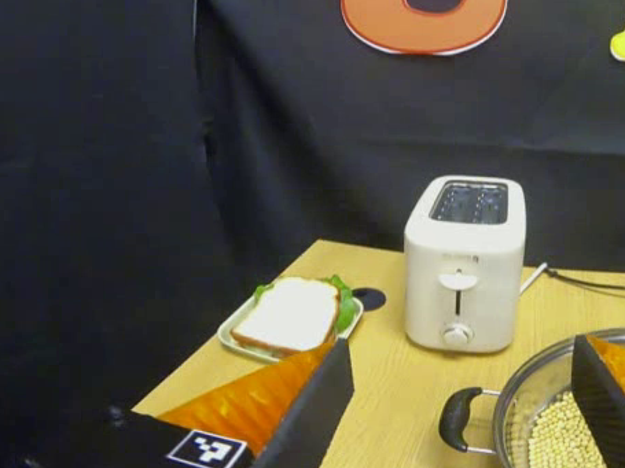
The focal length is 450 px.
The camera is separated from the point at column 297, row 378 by 0.132 meters.
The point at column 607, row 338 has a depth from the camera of 0.326 meters.
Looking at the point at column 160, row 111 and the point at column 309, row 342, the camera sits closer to the point at column 309, row 342.
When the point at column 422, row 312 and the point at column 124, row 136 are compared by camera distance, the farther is the point at column 124, row 136.
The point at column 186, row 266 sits 0.762 meters from the camera.
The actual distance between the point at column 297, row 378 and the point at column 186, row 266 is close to 0.668 meters.
